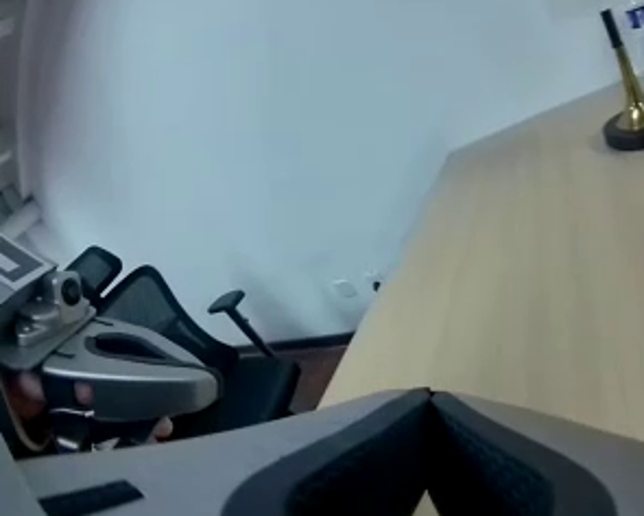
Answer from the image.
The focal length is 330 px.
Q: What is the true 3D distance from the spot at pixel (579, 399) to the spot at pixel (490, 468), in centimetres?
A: 16.3
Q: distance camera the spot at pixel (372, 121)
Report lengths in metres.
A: 0.906
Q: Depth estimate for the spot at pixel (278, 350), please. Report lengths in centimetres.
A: 213.7
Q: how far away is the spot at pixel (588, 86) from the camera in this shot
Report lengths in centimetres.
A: 52.3
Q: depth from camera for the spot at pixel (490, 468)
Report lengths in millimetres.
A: 71
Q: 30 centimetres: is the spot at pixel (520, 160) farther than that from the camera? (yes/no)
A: Yes
